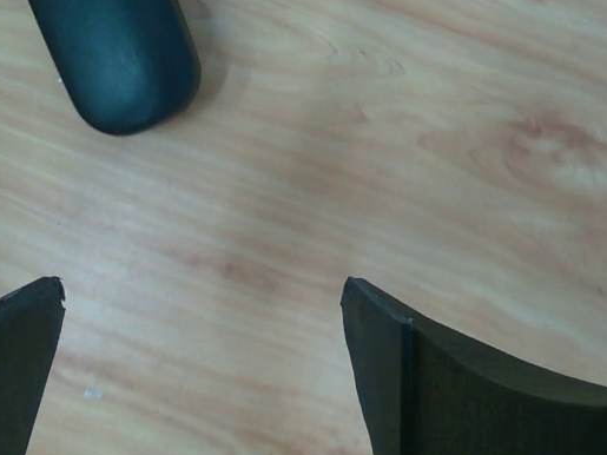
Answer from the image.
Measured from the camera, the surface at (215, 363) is 25.5 cm away.
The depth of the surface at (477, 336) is 25.9 cm.
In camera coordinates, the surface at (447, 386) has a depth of 8.6 cm.
